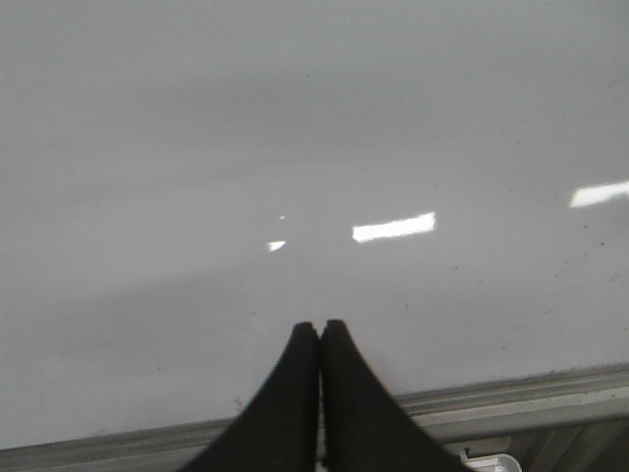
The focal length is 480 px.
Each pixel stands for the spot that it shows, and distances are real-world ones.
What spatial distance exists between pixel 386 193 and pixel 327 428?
0.129 metres

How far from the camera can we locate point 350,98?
0.629ft

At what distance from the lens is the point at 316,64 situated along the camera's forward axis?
0.625 ft

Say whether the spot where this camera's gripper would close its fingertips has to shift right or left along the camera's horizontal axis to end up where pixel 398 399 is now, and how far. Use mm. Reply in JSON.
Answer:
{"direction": "right", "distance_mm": 31}

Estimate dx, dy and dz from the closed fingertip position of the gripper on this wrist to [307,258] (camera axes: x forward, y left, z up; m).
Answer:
(0.079, 0.005, 0.019)

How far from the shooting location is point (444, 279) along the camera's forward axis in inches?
7.77

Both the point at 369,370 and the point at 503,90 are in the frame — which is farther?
the point at 503,90

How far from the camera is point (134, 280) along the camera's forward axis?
0.195m

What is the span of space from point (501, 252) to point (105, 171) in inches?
6.40

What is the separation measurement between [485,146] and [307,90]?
0.244 ft

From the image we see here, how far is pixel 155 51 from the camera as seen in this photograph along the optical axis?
190 millimetres

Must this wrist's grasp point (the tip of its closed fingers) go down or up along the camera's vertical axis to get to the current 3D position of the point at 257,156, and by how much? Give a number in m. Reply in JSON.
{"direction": "up", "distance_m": 0.060}

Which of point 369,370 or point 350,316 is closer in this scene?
point 369,370

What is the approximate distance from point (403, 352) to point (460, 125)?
0.095 metres

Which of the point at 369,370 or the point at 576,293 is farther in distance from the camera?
the point at 576,293

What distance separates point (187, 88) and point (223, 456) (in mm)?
158

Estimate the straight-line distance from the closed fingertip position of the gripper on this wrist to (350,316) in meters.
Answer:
0.083

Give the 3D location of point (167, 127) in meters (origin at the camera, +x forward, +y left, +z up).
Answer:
(0.192, 0.060, 0.039)

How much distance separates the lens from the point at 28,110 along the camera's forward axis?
0.624 feet

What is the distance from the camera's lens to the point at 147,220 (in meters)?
0.194

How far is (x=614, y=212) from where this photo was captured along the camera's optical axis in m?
0.197

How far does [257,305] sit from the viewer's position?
19.8 centimetres

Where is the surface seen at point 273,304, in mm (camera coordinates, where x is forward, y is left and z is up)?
(198, 18, -32)

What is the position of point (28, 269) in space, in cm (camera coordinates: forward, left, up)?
(19.4, 11.6, -1.8)

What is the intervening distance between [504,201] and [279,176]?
0.091 meters
